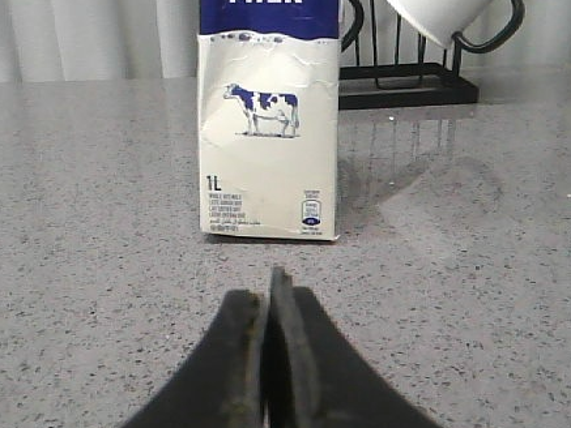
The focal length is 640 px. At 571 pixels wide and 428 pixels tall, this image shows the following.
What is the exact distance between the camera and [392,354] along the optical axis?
10.37 inches

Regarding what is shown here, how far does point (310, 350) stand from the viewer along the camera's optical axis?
0.094 meters

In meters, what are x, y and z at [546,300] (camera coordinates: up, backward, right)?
(-0.039, -0.296, 0.117)

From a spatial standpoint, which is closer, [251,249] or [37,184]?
[251,249]

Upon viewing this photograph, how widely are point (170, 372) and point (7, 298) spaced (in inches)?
4.29

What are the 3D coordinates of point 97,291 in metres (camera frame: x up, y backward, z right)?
(-0.038, -0.314, -0.092)

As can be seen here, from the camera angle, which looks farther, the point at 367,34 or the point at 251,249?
the point at 367,34

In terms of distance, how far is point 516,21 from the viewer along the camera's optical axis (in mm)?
550

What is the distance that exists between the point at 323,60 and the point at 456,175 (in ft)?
0.570

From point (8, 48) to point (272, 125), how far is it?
1.916 feet

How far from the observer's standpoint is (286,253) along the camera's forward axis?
1.130 feet

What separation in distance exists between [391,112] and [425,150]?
0.107 m

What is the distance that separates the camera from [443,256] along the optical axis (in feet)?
1.103

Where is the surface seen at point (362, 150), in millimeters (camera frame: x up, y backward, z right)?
(49, -499, 60)

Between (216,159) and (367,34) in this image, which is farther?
(367,34)

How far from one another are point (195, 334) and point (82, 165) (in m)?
0.256

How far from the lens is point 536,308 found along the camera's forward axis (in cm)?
29.1

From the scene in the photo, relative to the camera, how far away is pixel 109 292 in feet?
1.026

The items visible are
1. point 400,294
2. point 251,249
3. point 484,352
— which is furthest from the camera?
point 251,249

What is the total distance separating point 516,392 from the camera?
0.241m

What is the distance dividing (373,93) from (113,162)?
10.10 inches

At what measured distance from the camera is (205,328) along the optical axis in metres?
0.282

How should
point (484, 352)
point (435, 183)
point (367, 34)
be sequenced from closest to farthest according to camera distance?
point (484, 352)
point (435, 183)
point (367, 34)
